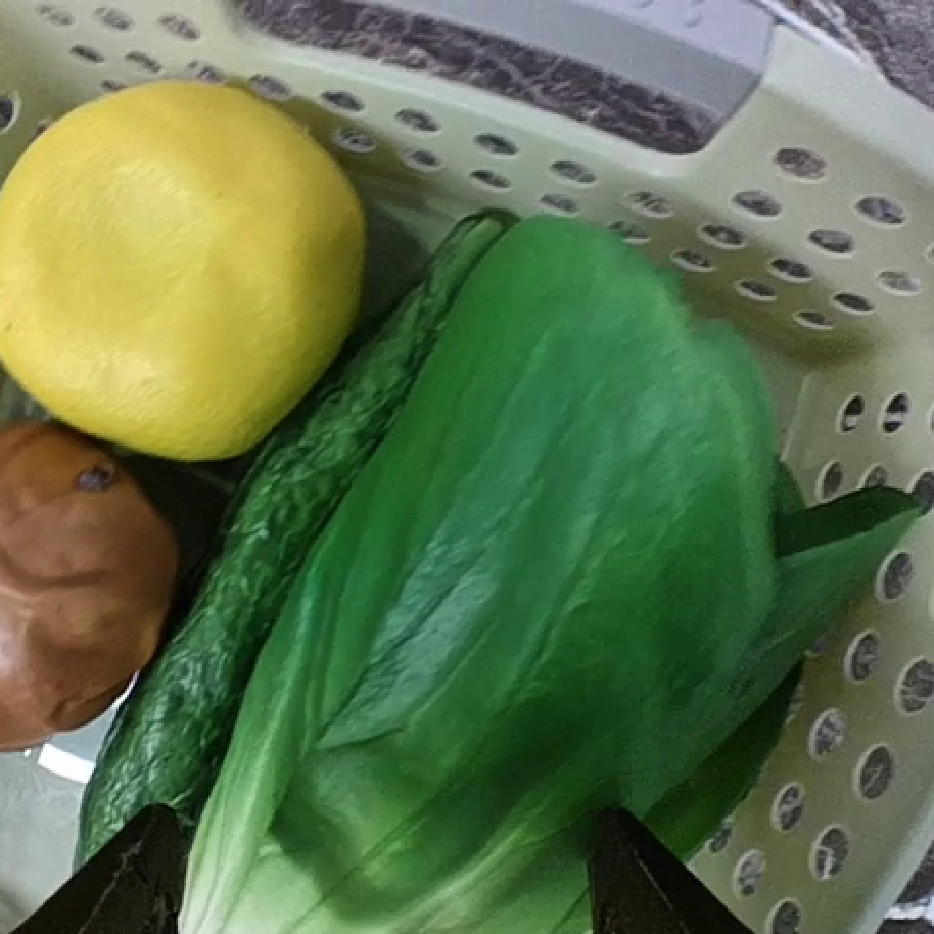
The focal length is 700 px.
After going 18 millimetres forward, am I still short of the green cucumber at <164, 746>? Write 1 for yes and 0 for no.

1

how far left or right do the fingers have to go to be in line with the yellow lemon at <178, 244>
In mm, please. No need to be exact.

The left/right gap between the gripper fingers and the yellow lemon at <178, 244> measures 33 millimetres left.

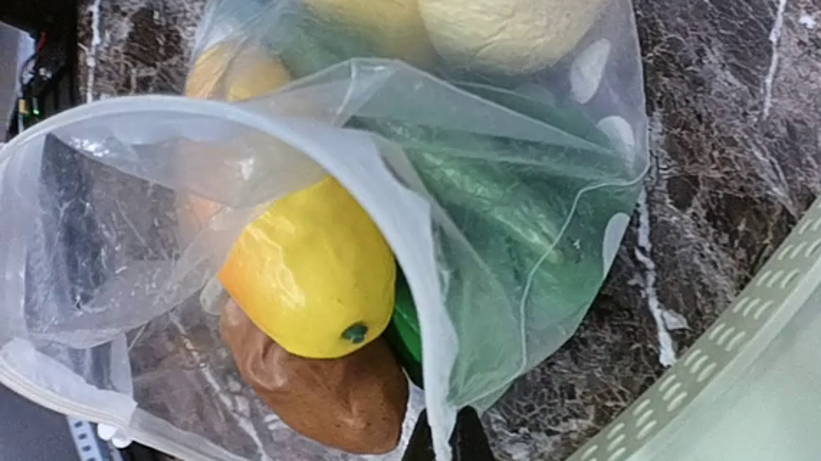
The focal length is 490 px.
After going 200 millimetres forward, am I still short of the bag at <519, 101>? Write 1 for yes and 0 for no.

0

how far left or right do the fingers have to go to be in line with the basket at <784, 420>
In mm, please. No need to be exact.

The left/right gap between the gripper fingers and the basket at <784, 420> measures 157 millimetres right.

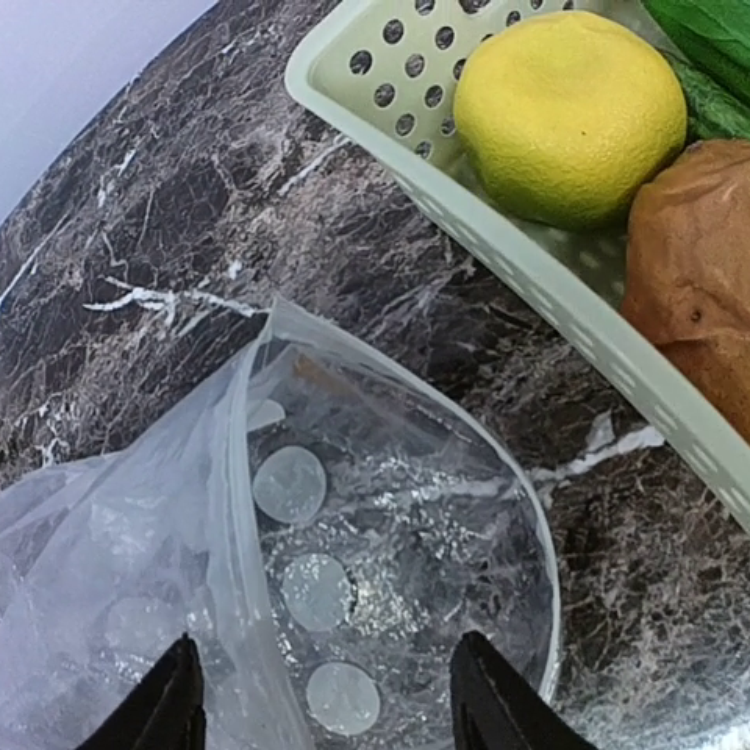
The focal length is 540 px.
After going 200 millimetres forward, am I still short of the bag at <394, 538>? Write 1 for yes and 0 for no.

0

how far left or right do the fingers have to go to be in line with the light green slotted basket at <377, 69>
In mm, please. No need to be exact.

The left/right gap between the gripper fingers and the light green slotted basket at <377, 69> measures 15 millimetres right.

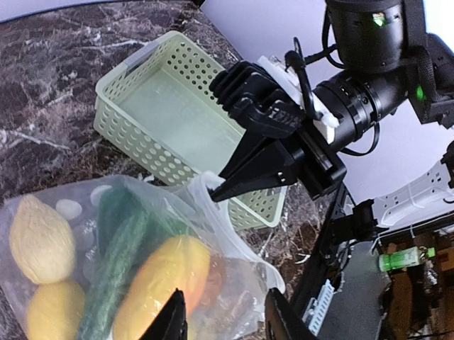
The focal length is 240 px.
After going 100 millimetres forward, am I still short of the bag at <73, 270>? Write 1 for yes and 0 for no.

0

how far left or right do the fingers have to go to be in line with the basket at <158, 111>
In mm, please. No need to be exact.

The left/right gap between the gripper fingers and the basket at <158, 111> measures 105 millimetres left.

